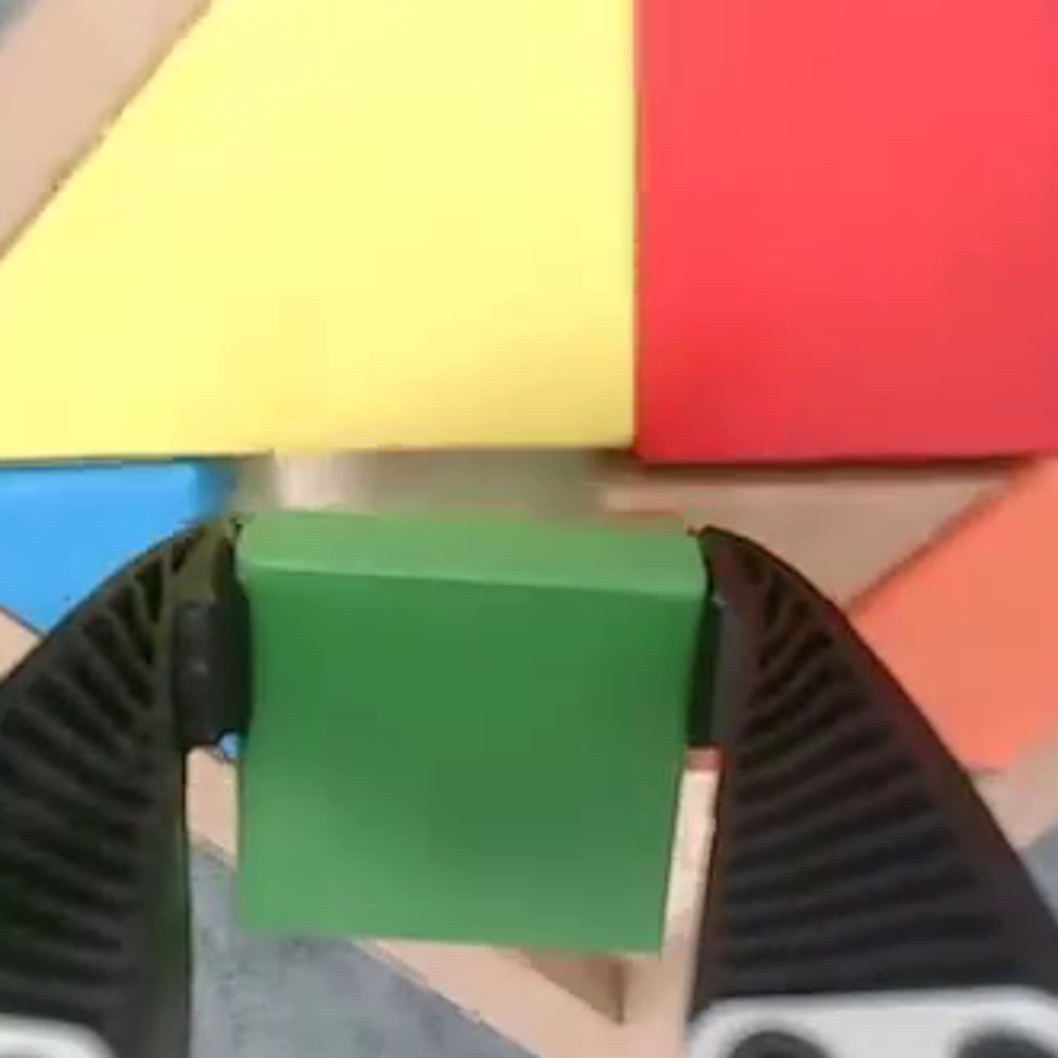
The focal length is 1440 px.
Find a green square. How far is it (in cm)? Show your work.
Position in the image: (461, 762)
Opposite edges: (452, 939), (474, 518)
Size in pixels = √((474 - 452)² + (939 - 518)²) = 422 px
True size ≈ 3.7 cm
Depth = focal length · true size / size in pixels = 1440 · 3.7 / 422 = 12.6 cm
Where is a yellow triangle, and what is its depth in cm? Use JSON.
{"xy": [346, 231], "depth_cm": 11.7}
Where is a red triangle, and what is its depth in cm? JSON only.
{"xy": [938, 234], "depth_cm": 11.5}
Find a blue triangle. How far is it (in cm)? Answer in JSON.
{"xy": [27, 535], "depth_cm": 13.0}
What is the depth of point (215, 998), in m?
0.169
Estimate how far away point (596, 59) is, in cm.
11.0
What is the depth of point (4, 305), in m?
0.120
